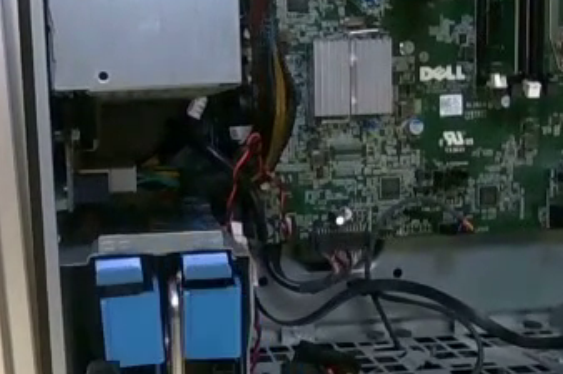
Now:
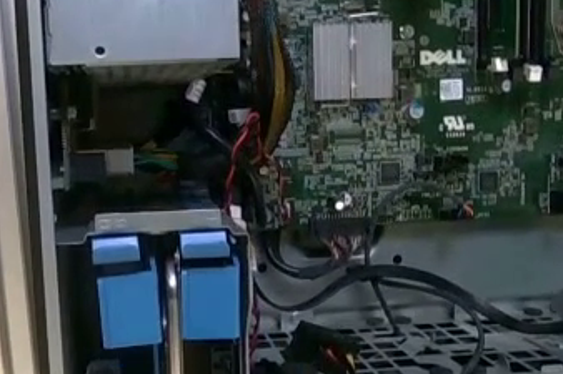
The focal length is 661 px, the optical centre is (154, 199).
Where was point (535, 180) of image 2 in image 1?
[534, 194]
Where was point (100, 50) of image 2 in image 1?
[104, 75]
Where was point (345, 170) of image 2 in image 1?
[346, 185]
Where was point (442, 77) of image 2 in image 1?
[441, 93]
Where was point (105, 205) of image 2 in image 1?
[109, 225]
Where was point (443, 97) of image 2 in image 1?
[443, 112]
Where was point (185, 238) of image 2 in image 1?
[187, 259]
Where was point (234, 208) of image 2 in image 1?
[235, 224]
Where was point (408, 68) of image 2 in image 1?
[408, 84]
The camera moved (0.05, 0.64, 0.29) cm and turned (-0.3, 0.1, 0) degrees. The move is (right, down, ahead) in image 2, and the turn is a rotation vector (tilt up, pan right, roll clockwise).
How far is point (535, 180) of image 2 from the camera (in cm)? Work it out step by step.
Match in image 1: (534, 194)
Lens distortion: small
With the camera's turn undone = (534, 194) rotated by (0.3, -0.1, 0) degrees = (532, 191)
Parallax in y = 191 - 180 = 11 px
Pixels from centre = 191 - 199 = -8 px
Depth = (focal length · move down - pixels from centre · move ahead) / parallax = (661 · 0.64 - (-8) · 0.29) / 11 = (423.04 - (-2.32)) / 11 = 425.36 / 11 = 38.7 cm
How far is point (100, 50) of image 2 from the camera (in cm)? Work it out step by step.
Match in image 1: (104, 75)
Lens distortion: small
With the camera's turn undone = (104, 75) rotated by (0.3, -0.1, 0) degrees = (103, 71)
Parallax in y = 71 - 50 = 21 px
Pixels from centre = 71 - 199 = -128 px
Depth = (focal length · move down - pixels from centre · move ahead) / parallax = (661 · 0.64 - (-128) · 0.29) / 21 = (423.04 - (-37.12)) / 21 = 460.16 / 21 = 21.9 cm
